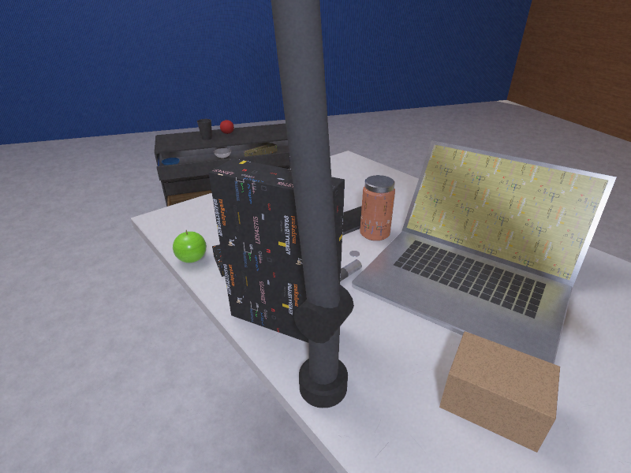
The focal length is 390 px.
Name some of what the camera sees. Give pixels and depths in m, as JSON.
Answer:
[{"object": "laptop", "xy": [491, 246], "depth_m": 0.809}, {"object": "jar", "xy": [377, 207], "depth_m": 0.839}, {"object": "box", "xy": [264, 242], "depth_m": 0.565}, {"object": "battery", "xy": [350, 269], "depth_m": 0.773}]

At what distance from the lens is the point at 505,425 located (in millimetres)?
492

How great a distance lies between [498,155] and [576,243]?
0.224 m

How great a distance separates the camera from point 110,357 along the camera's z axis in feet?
4.920

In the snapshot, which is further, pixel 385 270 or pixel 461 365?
pixel 385 270

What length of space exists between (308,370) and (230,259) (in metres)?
0.205

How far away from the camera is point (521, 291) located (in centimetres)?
72.5

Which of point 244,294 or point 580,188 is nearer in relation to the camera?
point 244,294

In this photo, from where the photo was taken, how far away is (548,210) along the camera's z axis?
0.761 meters

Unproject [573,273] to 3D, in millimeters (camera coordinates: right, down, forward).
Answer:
(485, 69, 737)

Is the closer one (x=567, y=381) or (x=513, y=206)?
(x=567, y=381)

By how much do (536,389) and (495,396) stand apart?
0.051 metres

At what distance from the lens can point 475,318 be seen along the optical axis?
66.6 cm

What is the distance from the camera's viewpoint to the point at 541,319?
26.16 inches

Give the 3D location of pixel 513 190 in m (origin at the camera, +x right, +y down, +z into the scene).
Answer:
(0.400, -0.093, 0.793)

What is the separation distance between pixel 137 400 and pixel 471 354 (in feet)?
4.015

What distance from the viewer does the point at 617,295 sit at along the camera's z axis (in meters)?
0.735

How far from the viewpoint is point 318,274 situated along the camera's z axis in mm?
434
